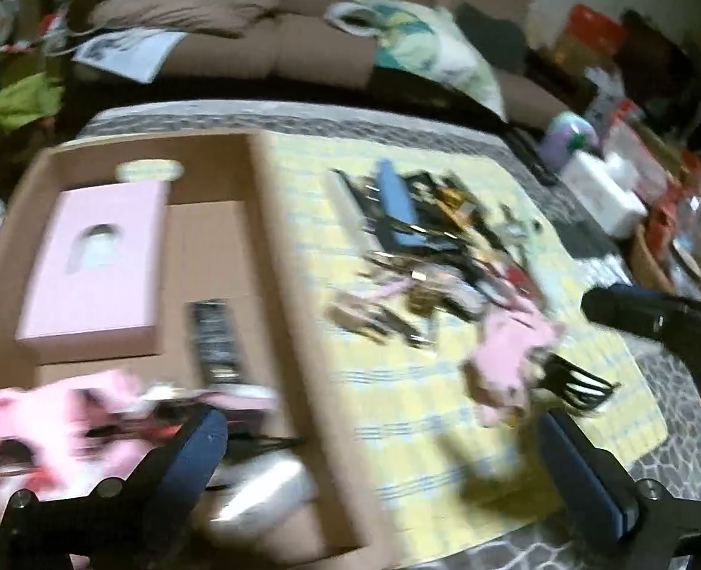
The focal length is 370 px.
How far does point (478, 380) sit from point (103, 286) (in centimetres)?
32.6

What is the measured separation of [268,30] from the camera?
36.79 inches

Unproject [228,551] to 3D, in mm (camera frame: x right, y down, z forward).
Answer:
(-82, 166, 181)

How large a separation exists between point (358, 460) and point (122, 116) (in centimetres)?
59.8

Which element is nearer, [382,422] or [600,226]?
[382,422]

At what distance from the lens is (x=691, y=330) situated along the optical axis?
0.089m

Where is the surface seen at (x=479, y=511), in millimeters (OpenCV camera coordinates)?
(96, 173, 233)

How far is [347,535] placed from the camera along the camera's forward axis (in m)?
0.158

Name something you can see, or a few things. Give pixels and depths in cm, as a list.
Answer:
- cardboard box (299, 300): 21.3 cm

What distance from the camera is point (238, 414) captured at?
198mm

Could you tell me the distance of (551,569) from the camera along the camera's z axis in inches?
8.01

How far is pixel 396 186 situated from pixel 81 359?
0.379 m

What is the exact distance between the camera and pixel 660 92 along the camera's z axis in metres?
1.684

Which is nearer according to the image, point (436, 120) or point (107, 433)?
point (107, 433)

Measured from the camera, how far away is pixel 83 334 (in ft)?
0.698

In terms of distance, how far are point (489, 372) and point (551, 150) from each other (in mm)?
667

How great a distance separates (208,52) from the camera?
2.674 feet

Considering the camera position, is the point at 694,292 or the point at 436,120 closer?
the point at 694,292
